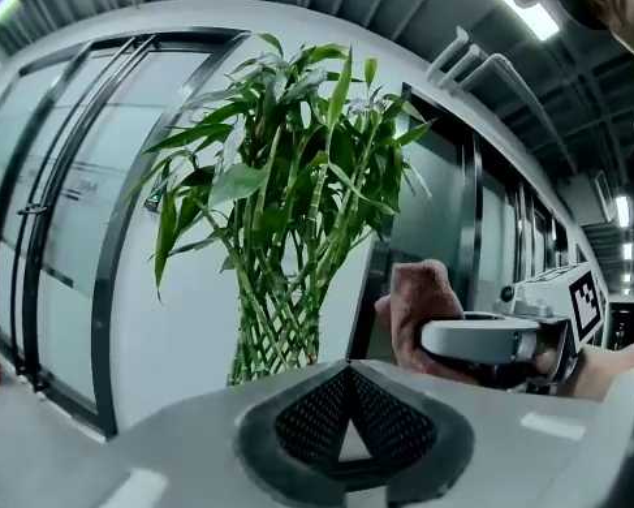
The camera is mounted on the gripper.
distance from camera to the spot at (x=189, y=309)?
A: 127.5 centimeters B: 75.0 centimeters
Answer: B
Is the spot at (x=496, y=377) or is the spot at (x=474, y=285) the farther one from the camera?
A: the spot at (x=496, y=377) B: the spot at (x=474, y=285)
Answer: B
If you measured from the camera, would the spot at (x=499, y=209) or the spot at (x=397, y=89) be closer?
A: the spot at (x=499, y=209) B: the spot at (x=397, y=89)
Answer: B
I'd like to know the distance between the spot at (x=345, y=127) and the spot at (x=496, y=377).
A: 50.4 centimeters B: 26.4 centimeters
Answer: A
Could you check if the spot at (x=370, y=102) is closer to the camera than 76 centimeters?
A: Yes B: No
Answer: A
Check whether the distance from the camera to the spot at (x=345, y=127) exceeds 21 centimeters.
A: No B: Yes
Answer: B
